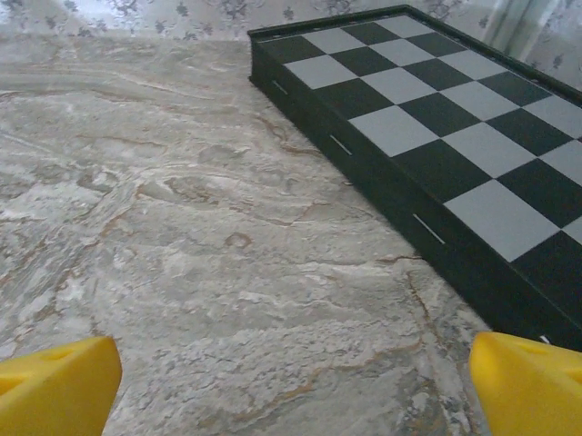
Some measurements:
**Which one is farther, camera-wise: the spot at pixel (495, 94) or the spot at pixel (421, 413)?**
The spot at pixel (495, 94)

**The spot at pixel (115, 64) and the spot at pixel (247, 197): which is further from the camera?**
The spot at pixel (115, 64)

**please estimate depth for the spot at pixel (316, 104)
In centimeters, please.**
About 23.7 centimeters

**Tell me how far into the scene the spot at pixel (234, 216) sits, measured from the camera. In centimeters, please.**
About 21.5 centimeters

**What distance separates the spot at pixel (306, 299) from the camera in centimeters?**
About 18.3 centimeters

